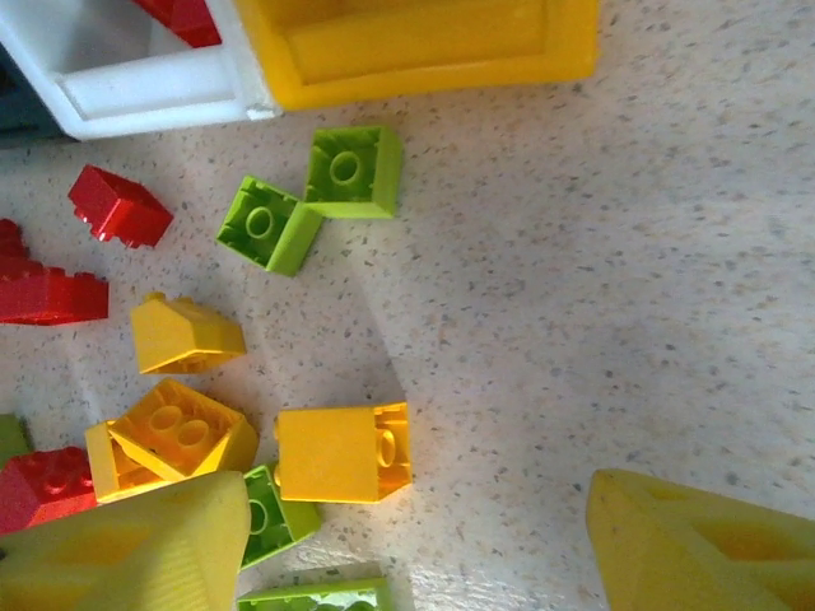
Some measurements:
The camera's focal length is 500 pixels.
Horizontally speaking, is the white container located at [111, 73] right of the tool tip? -> No.
gripper pushed 0.06 metres where it points... still short of the stray green brick located at [354, 168]? -> Yes.
Before grasping, in my camera's picture, do I need to go up or down to point straight at the white container? -> Up.
pointing line of jaws within 0.018 metres of the stray green brick located at [354, 168] -> No.
What's the planar correction from the current tool axis to the red lego located at [115, 204] (metres)? -> Left 0.135 metres, up 0.016 metres.
